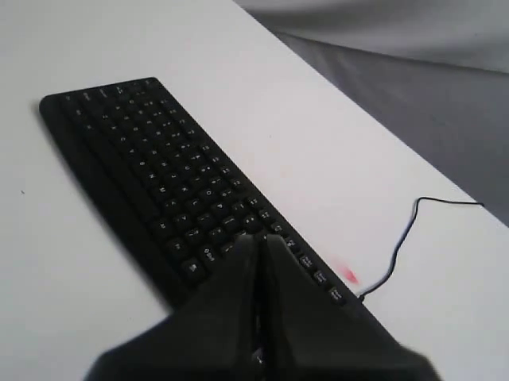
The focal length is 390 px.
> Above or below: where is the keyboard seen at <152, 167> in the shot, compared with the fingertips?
above
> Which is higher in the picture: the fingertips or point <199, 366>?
the fingertips
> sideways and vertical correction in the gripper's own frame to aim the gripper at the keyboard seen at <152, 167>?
left by 100 millimeters, down by 56 millimeters
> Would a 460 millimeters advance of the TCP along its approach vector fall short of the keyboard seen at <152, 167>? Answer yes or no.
no
